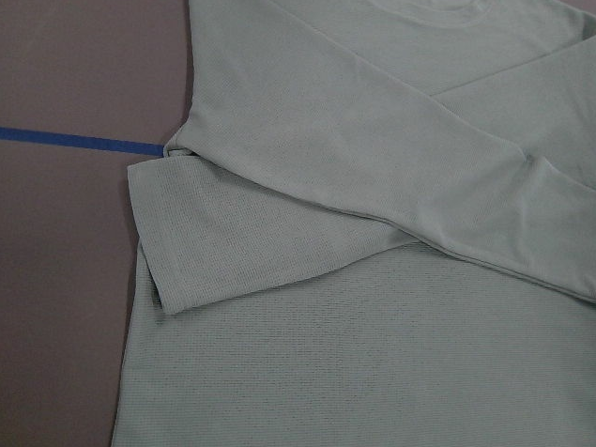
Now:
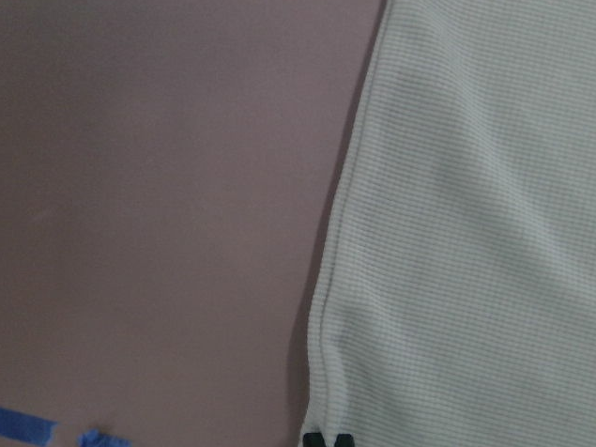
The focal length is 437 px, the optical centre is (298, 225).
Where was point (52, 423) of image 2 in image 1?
out of view
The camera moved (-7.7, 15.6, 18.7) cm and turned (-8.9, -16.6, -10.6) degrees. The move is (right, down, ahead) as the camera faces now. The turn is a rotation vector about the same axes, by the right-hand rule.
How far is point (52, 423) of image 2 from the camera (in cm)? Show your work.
Same point in image 1: out of view, so can't triangulate
Depth by eye ≈ 16.0 cm
